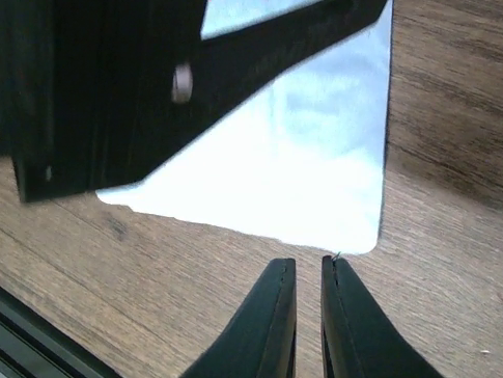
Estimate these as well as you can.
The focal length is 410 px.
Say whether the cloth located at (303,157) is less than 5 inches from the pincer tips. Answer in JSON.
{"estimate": true}
